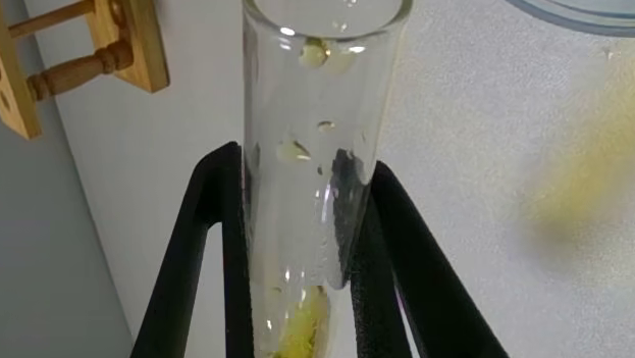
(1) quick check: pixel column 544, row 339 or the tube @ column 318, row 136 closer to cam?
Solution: the tube @ column 318, row 136
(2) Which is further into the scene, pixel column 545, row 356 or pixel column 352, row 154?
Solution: pixel column 545, row 356
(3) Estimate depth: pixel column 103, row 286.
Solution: 670 mm
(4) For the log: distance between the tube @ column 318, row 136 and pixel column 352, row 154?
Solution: 7 mm
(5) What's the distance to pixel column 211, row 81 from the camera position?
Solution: 332 mm
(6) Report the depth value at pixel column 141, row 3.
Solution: 336 mm
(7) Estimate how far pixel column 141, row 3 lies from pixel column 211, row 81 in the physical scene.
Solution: 57 mm
